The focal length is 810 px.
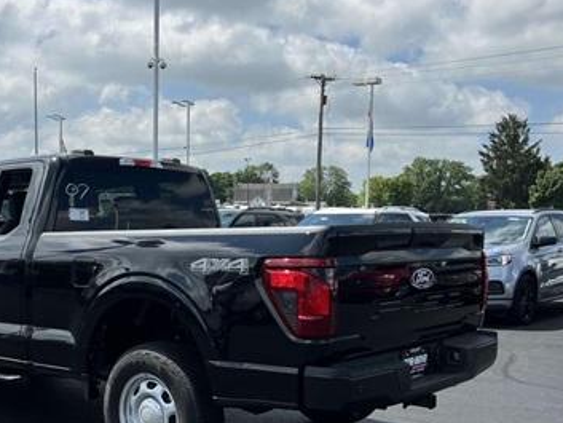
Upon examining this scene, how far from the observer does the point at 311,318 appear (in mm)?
4092

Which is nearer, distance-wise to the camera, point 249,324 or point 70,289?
point 249,324

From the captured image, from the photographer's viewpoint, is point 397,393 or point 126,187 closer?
point 397,393

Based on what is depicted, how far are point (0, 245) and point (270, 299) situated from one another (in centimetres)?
235

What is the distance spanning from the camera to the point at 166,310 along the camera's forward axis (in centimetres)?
483

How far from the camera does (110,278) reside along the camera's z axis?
15.7 ft

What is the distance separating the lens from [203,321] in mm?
4359

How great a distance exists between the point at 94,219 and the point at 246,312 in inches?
74.2

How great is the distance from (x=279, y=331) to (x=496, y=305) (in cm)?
852

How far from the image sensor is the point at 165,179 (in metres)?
6.23

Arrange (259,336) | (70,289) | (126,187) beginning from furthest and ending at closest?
(126,187) > (70,289) > (259,336)

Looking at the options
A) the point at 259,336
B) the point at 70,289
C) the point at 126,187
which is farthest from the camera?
the point at 126,187

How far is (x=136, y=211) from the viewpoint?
19.5 feet

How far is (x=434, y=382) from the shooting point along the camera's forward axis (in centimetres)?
469

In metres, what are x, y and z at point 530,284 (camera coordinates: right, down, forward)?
(3.67, 1.10, 12.51)

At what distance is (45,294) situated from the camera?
17.0 feet

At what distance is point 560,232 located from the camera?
1405 centimetres

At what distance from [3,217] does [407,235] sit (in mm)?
2929

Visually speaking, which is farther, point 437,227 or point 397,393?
point 437,227

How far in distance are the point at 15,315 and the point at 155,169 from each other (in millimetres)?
1552

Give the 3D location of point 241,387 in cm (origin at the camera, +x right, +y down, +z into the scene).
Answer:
(-21, 92, 424)

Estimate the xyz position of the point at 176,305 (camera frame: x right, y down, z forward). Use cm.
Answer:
(-59, 53, 449)

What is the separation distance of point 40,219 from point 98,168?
604 mm
